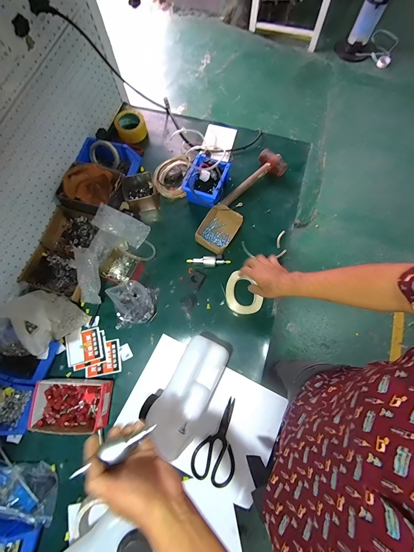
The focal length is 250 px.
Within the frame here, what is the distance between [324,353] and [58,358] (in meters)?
1.312

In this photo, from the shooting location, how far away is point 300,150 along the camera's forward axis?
890 mm

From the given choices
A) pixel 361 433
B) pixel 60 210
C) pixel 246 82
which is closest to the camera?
pixel 361 433

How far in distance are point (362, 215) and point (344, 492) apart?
6.043 feet

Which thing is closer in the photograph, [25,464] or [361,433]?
[361,433]

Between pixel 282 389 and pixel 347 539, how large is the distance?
60.0 cm

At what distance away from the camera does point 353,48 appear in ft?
6.604

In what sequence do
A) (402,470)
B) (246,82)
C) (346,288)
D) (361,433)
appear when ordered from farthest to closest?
(246,82)
(346,288)
(361,433)
(402,470)

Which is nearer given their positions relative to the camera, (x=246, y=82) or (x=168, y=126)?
(x=168, y=126)

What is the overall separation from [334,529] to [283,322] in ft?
4.059

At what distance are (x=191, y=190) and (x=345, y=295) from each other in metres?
0.526

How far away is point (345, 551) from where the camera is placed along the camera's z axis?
0.210 meters

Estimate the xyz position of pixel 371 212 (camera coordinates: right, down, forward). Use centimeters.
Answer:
(113.7, -43.9, 172.7)

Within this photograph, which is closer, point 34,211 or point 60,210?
point 34,211

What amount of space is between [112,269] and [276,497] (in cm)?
66.4

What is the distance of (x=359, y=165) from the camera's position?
1.773 metres

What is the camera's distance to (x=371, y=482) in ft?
0.692

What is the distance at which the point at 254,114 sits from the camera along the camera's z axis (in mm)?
1771

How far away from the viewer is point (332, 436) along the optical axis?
1.012ft

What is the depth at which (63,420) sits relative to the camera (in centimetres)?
63.3

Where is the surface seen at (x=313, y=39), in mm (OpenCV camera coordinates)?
(843, -1871, 1973)

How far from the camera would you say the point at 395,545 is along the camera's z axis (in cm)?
17.6

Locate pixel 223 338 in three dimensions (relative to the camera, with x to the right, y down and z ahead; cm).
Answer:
(4.7, 17.8, 71.5)
